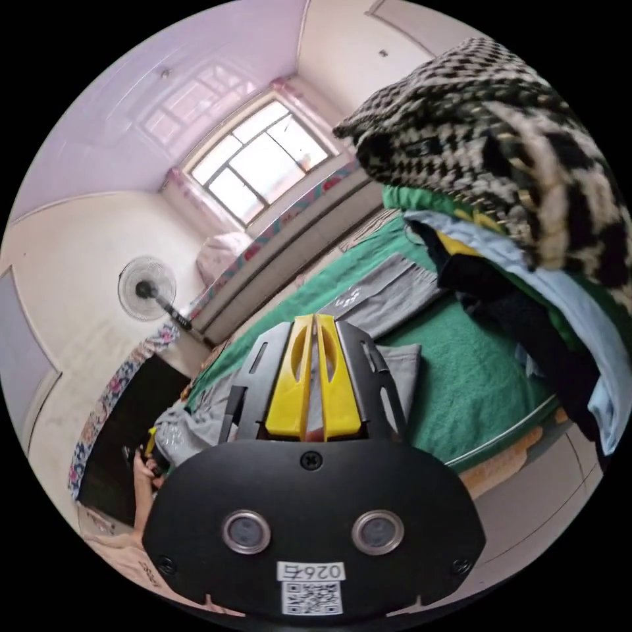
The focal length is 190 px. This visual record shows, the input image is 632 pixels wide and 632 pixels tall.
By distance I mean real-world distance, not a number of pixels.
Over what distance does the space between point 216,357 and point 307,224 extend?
1578mm

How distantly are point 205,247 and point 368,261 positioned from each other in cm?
362.2

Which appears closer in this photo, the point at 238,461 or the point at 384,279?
the point at 238,461

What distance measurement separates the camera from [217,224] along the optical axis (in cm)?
373.0

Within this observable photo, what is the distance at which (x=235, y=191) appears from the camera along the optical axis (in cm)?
366.4

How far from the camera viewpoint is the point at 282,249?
190.8 centimetres

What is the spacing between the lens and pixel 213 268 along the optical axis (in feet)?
10.197

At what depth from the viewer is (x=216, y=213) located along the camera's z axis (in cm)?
357.1

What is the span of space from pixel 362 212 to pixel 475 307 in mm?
1875

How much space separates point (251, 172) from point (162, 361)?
4388 millimetres

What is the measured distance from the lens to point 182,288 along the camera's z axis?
2.700 meters

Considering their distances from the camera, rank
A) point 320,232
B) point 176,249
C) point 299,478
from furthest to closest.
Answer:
1. point 176,249
2. point 320,232
3. point 299,478

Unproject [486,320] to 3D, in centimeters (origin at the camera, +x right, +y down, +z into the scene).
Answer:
(36.2, -0.2, 30.4)

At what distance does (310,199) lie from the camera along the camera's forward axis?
1.680m

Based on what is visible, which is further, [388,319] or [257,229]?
[257,229]

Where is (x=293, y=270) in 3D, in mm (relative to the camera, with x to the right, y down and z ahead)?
(-285, -579, 2040)

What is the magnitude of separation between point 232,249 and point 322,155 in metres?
3.046

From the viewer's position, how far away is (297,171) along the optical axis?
3.553 m

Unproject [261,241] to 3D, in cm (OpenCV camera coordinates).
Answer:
(-61.5, -85.9, 183.5)

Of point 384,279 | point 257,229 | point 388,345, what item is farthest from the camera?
point 257,229

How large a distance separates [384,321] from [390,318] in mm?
19

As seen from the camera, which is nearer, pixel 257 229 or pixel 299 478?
pixel 299 478

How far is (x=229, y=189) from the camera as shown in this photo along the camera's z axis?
3.608m
